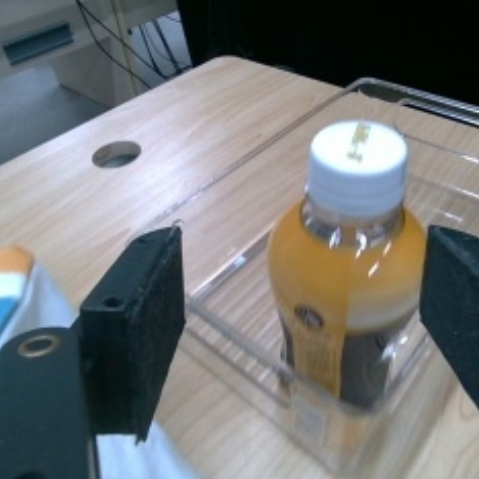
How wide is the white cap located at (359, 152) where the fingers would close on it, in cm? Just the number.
2.8
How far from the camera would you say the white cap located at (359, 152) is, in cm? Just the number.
13.1
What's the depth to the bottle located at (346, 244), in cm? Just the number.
14.2
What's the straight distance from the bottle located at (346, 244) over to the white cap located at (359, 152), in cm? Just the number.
3.0
